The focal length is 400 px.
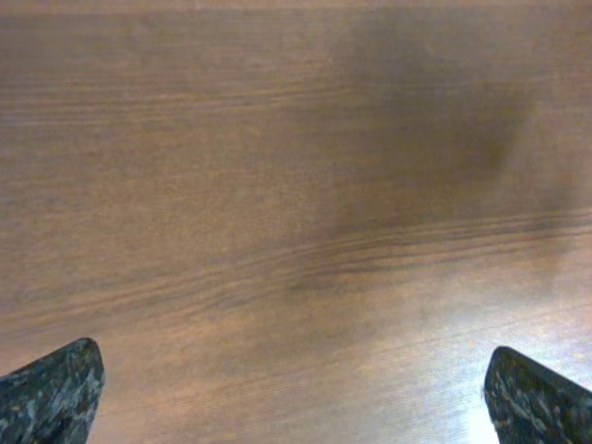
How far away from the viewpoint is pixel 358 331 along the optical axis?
0.353m

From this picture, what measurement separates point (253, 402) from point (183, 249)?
13.8cm

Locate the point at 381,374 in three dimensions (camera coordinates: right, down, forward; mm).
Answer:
(76, 134, 350)

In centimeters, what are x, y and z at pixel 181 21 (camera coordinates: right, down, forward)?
(-10.6, -18.7, 37.4)

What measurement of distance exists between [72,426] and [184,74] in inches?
13.26

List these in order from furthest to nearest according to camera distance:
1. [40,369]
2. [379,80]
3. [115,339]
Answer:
[379,80]
[115,339]
[40,369]

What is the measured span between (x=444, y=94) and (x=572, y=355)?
29.6 centimetres

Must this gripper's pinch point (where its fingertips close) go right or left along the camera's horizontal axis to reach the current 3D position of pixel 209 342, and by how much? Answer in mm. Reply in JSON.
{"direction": "left", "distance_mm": 72}

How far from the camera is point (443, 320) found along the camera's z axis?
37.1 cm

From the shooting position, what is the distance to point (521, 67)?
0.445m

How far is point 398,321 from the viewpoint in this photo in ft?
1.188

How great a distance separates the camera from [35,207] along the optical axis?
12.61 inches

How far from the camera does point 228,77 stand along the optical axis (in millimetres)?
373

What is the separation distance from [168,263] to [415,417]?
0.252 m

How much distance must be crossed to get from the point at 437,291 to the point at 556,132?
238 mm

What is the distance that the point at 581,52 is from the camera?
18.43 inches

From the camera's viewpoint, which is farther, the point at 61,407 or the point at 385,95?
the point at 385,95

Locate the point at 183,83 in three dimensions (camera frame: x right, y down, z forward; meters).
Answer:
(-0.102, -0.125, 0.363)

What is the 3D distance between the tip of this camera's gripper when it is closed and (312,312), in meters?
0.257

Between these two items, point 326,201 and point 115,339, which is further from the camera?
point 326,201

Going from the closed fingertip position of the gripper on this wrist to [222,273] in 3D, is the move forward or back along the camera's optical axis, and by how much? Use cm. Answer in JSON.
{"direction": "forward", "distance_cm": 24.4}

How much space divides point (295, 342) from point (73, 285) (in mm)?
183

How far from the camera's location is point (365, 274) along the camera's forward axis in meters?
0.364

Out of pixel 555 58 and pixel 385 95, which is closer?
pixel 385 95

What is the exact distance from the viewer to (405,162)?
0.393 meters

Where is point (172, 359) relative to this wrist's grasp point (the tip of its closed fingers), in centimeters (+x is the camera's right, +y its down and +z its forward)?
(-9.9, 7.5, 22.4)

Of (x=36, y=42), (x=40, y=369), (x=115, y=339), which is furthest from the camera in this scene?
(x=36, y=42)
